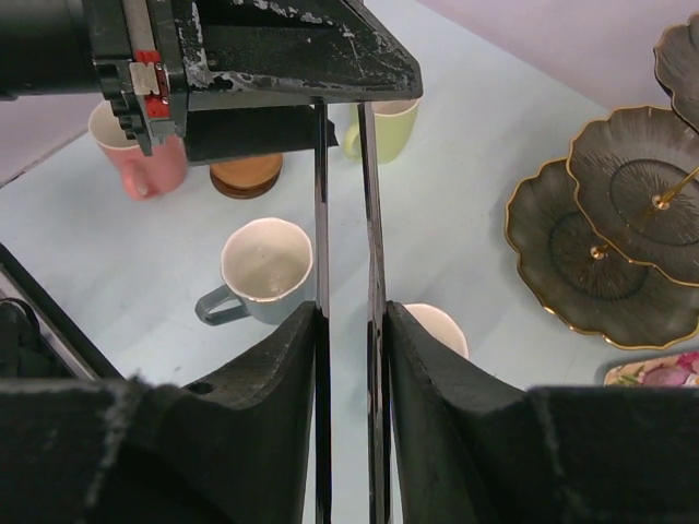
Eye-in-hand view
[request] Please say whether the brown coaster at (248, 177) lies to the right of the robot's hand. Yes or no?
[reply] No.
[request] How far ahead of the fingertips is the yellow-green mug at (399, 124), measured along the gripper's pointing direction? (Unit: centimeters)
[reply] 35.2 cm.
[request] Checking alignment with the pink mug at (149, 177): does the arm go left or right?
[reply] Left.
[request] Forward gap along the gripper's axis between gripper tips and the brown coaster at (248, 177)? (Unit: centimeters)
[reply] 32.9 cm.
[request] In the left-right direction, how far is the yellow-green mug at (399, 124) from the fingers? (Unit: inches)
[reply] Right: 2.1 in.
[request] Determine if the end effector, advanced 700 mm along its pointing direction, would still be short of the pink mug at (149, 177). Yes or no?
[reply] No.
